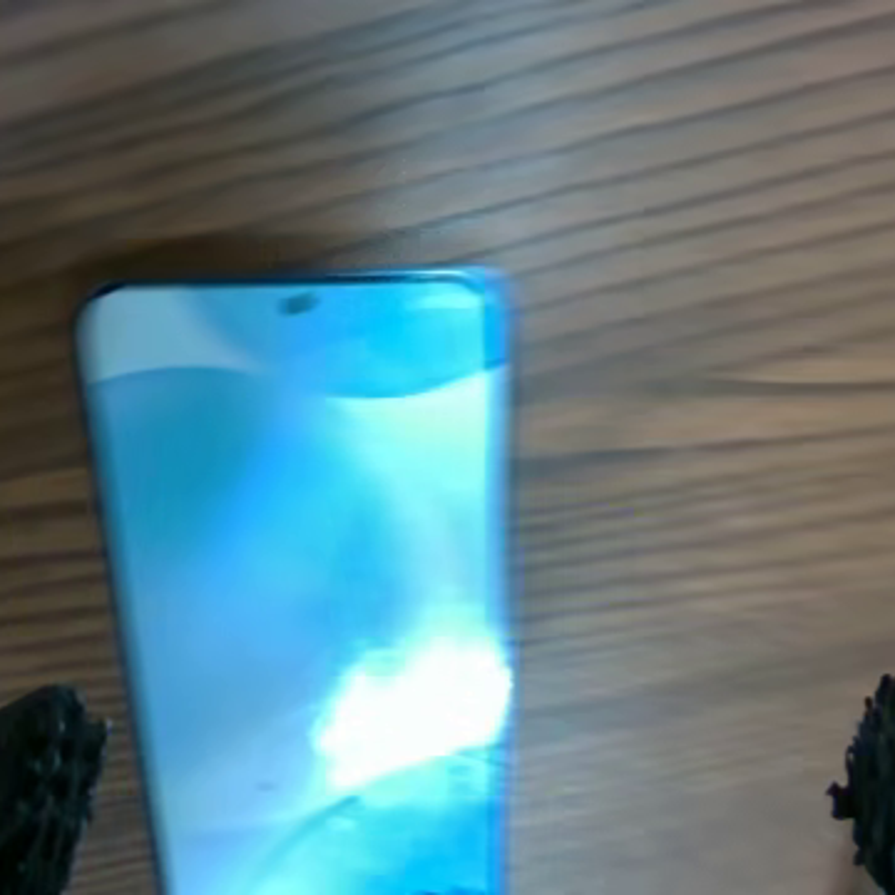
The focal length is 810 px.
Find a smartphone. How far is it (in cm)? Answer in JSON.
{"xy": [294, 396], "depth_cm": 14.5}
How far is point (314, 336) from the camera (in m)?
0.14
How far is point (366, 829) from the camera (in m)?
0.17
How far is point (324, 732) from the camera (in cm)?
16.5
